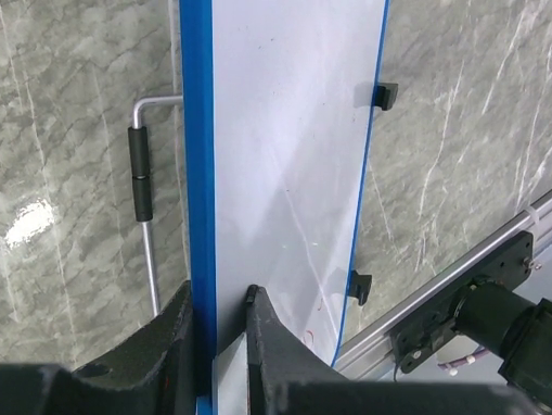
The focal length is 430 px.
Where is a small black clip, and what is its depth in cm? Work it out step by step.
Position in the image: (386, 89)
Edges: (385, 83), (385, 110)
Apparent size = 110 − 83 = 27 px
True size ≈ 1.7 cm
Distance from the camera = focal length × true size / apparent size = 430 × 1.7 / 27 = 27.1 cm
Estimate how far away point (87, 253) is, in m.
0.252
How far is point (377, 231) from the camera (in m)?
0.359
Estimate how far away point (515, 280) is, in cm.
48.1
